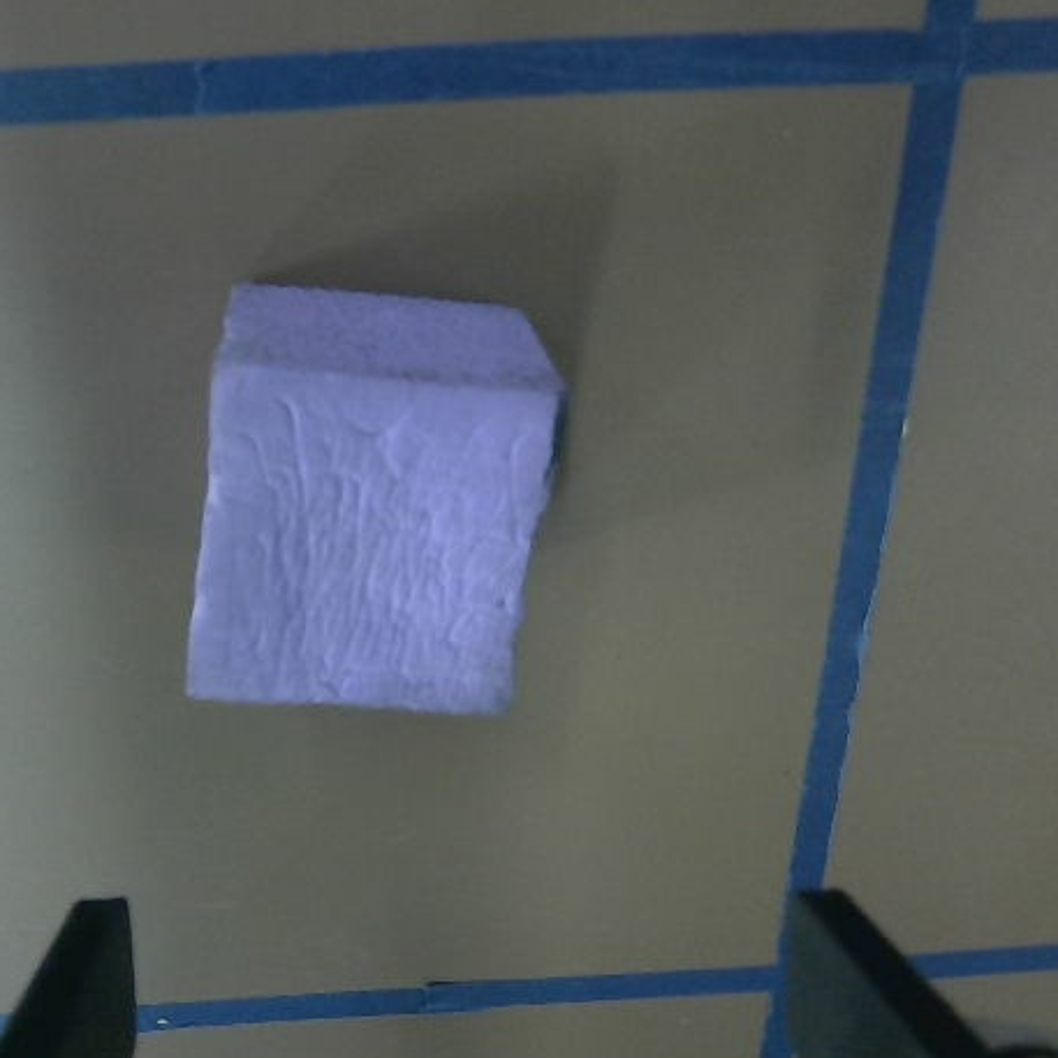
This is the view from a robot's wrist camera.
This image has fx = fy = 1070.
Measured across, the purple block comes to 5.4 centimeters.
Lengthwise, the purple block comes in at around 8.0 centimeters.
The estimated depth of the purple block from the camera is 17.1 centimeters.
